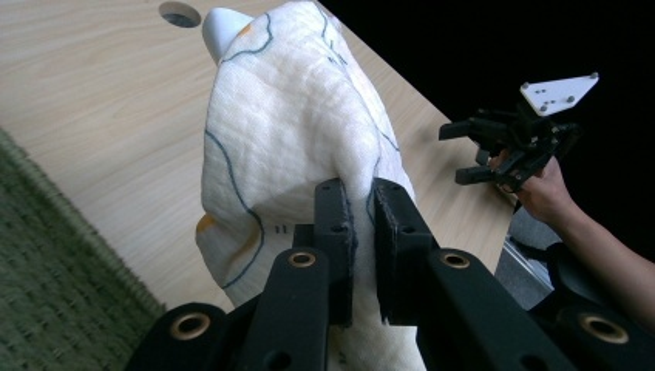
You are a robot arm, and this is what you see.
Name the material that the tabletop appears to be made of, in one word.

Wood

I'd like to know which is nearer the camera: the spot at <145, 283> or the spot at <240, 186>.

The spot at <240, 186>

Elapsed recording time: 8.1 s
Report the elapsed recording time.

The elapsed recording time is 8.1 s.

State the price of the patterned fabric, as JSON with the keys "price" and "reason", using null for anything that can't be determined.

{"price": null, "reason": "The photo doesn't show what the fabric cost."}

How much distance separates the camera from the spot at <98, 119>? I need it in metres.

Around 0.305m

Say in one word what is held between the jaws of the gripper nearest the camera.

Cloth

